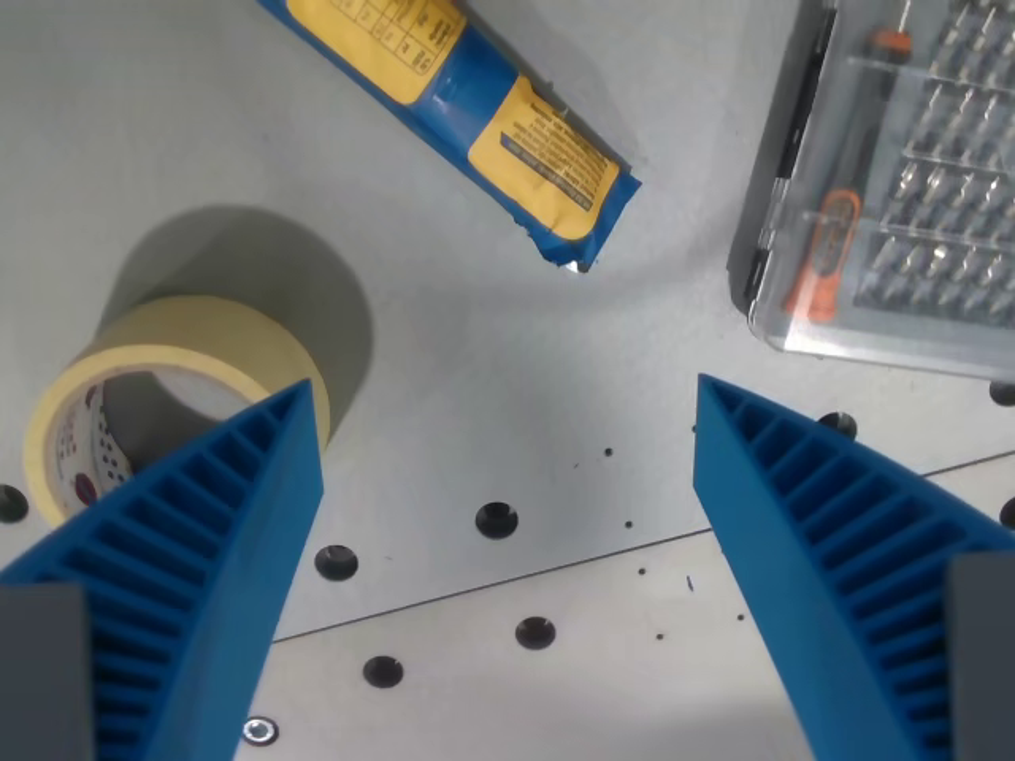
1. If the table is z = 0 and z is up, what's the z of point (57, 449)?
around 4.4 cm
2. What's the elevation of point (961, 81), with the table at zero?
around 1.8 cm
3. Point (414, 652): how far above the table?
around 0.0 cm
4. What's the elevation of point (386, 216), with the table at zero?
around 0.0 cm
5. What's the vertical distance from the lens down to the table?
around 33.8 cm
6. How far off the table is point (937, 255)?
around 1.8 cm
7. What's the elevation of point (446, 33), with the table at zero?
around 2.7 cm
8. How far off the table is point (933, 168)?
around 1.9 cm
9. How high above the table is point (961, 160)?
around 1.9 cm
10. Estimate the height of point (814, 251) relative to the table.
around 1.7 cm
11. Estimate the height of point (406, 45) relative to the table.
around 2.9 cm
